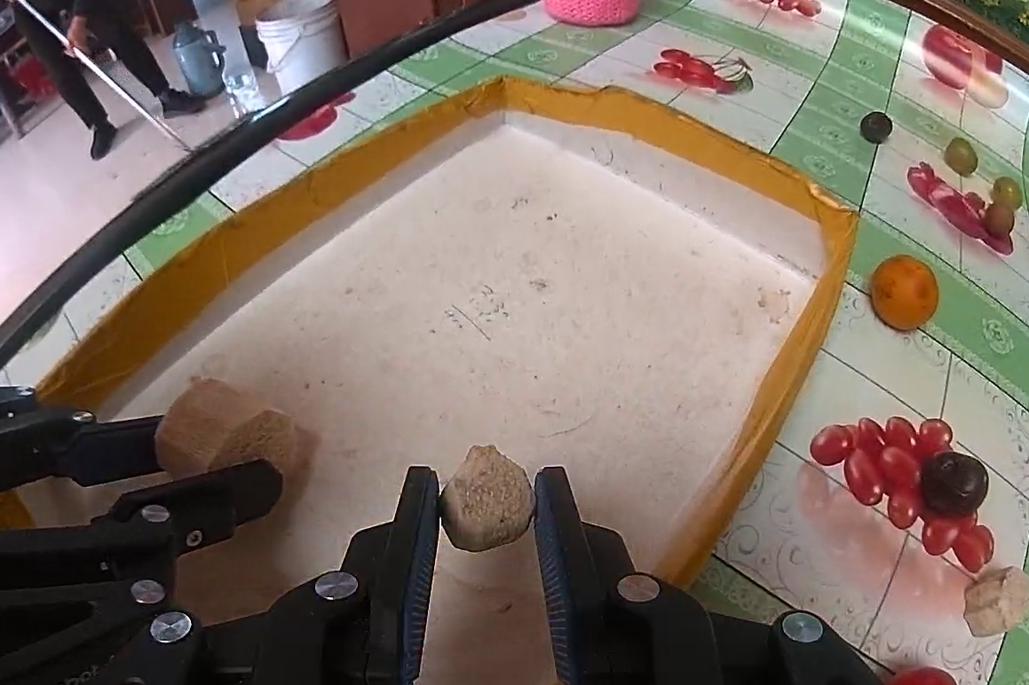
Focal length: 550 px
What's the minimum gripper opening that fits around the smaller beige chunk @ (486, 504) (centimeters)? 2.0
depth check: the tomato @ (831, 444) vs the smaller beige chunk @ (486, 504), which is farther tomato
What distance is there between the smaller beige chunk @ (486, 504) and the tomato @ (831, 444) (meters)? 0.131
